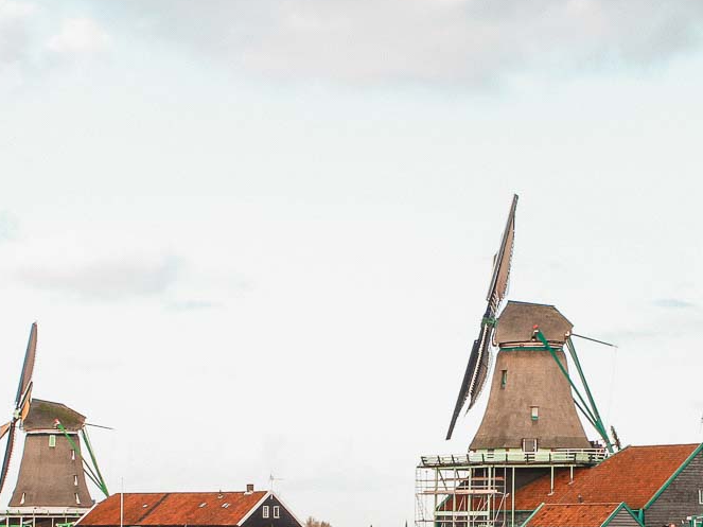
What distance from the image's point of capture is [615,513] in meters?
69.9

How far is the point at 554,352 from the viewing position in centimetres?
7891

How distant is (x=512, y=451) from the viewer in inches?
3081

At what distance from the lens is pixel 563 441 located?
78154mm

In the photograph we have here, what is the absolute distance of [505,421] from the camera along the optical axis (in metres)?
78.7

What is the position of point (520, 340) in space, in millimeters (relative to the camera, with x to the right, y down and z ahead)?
(8293, 3817, 78979)

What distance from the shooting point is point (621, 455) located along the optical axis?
75.8m

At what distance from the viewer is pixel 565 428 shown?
7831 cm

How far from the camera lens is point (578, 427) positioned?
78.6m

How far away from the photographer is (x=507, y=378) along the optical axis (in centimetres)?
7908
